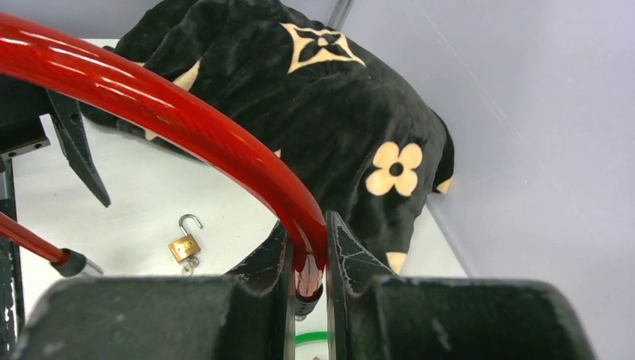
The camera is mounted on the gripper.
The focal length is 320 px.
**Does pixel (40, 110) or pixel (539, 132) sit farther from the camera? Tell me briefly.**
Pixel (539, 132), by depth.

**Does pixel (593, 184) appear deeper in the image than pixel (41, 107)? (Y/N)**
Y

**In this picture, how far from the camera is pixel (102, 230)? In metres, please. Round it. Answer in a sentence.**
That's 0.48m.

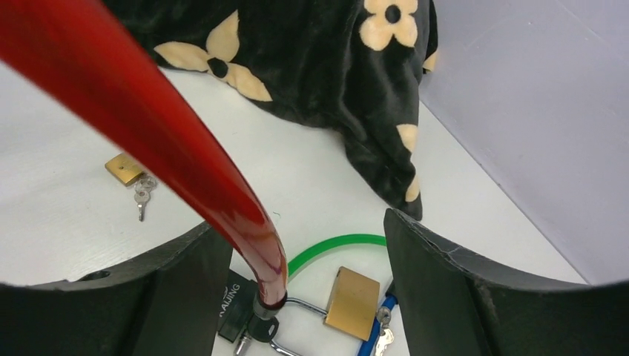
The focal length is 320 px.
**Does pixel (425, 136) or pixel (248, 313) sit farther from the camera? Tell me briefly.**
Pixel (425, 136), by depth.

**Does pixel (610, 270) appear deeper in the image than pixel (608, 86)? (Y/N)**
Y

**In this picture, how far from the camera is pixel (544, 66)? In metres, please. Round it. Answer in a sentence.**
That's 0.49m.

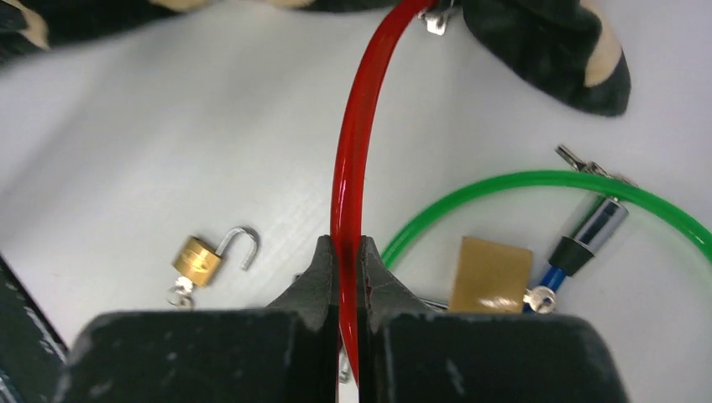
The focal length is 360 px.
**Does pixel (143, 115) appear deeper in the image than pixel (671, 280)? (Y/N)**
Y

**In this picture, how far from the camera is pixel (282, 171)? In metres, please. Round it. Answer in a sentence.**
That's 0.32m.

